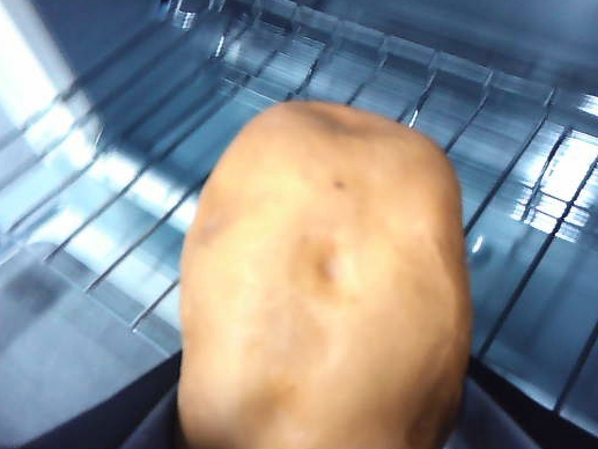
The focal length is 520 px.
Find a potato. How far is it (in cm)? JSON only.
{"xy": [325, 302], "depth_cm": 8.9}
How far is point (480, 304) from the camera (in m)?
0.235
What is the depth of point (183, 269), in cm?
10.1
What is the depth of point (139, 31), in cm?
26.6
